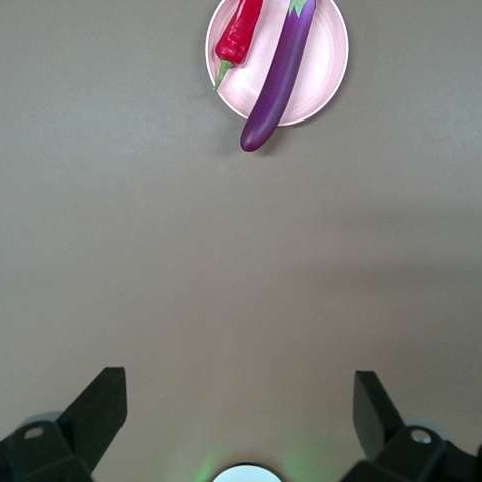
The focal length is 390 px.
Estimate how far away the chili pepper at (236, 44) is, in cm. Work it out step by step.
True span ~ 4.0 cm
Edge pixels: (220, 38), (248, 49)
Span in the image = sqrt((248 - 220)**2 + (49 - 38)**2) = 30 px
Depth = focal length * true span / span in the image = 390 * 4.0 / 30 = 52.0 cm
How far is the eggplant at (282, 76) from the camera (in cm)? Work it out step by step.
True span ~ 3.7 cm
Edge pixels: (269, 71), (295, 81)
Span in the image = sqrt((295 - 269)**2 + (81 - 71)**2) = 28 px
Depth = focal length * true span / span in the image = 390 * 3.7 / 28 = 51.5 cm
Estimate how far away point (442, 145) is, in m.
0.58
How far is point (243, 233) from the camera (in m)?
0.61
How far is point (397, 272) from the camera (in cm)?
62.2
